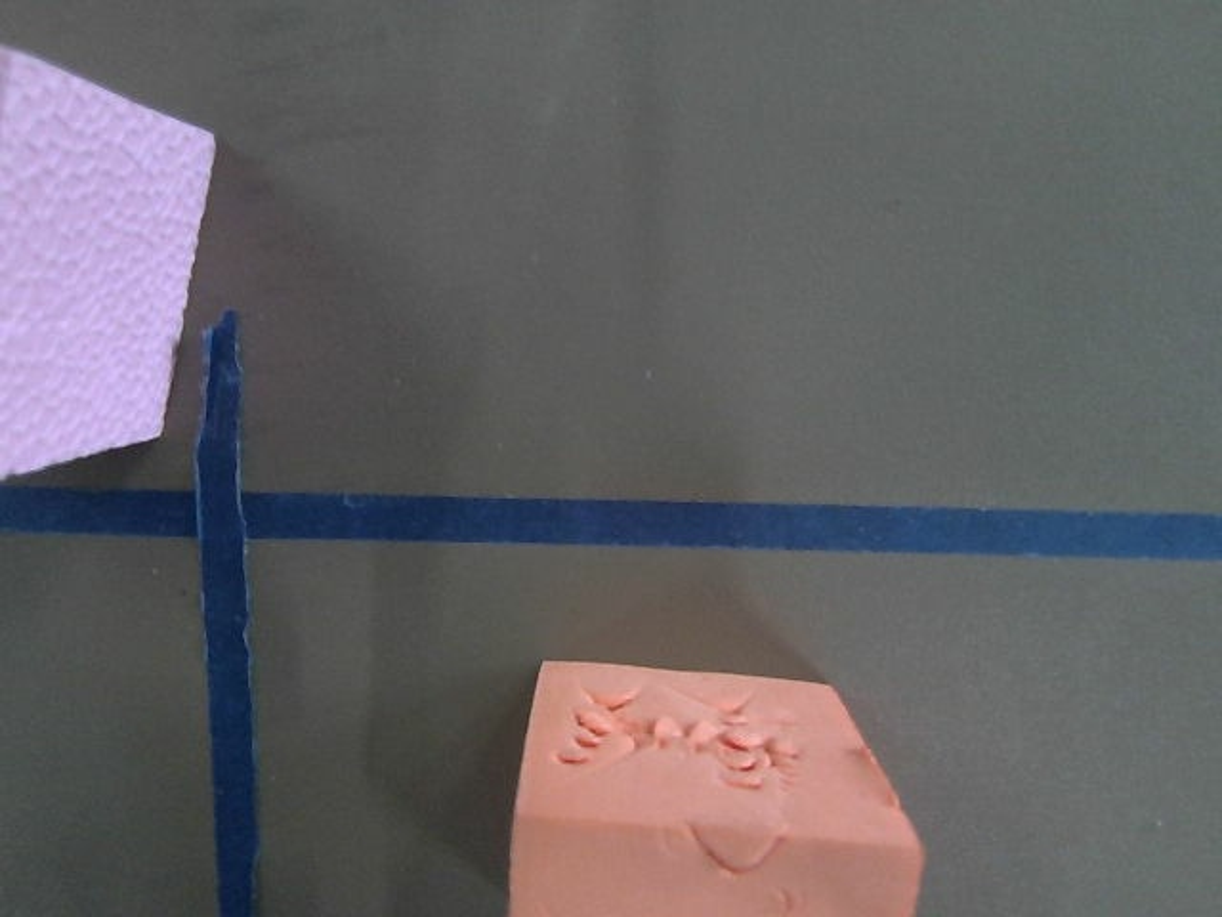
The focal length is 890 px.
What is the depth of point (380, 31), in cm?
16.6
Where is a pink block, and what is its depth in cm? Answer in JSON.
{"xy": [104, 176], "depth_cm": 13.5}
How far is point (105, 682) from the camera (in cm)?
18.5
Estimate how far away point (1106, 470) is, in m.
0.180
